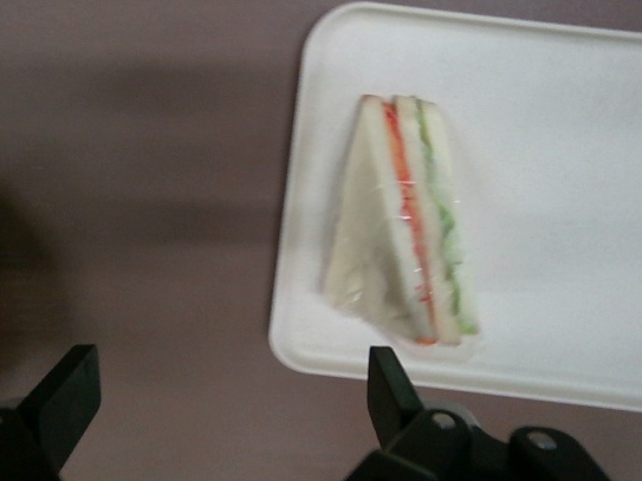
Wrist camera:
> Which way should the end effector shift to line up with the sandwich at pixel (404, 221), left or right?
Right.
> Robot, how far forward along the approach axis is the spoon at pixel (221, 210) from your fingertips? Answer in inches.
Not visible.
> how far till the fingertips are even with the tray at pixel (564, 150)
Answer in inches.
5.8 in.
